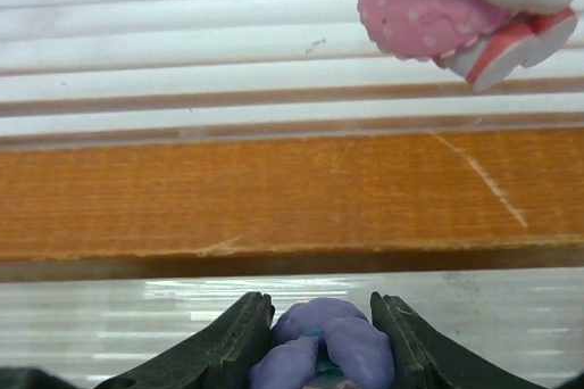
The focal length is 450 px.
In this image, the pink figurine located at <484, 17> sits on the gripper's right.
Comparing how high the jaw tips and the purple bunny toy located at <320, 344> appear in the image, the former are higher.
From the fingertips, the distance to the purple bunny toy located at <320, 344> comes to 0.03 m.
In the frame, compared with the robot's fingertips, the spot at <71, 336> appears lower.
